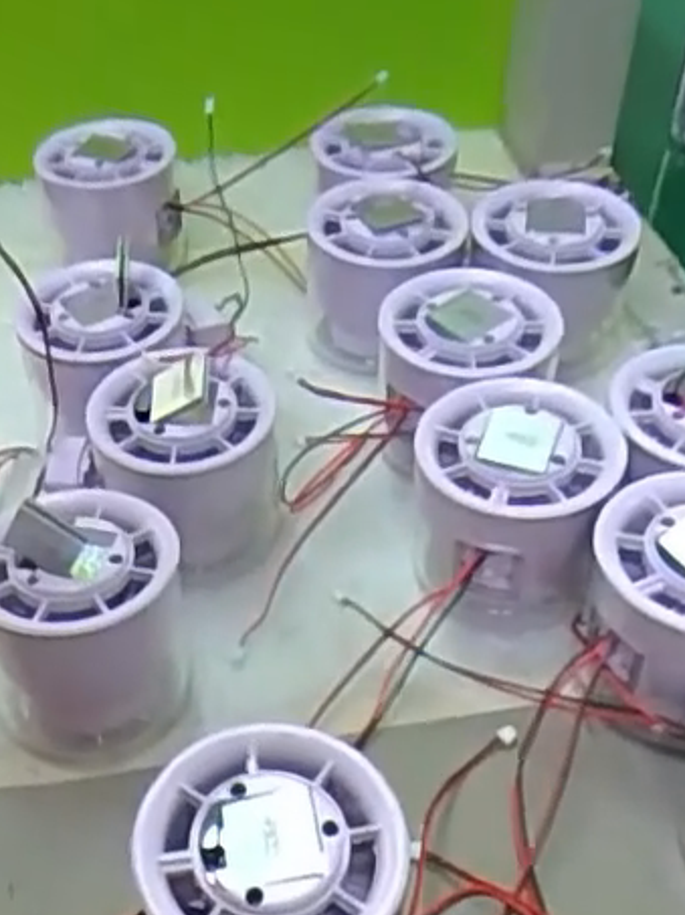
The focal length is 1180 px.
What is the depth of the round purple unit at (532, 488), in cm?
35.6
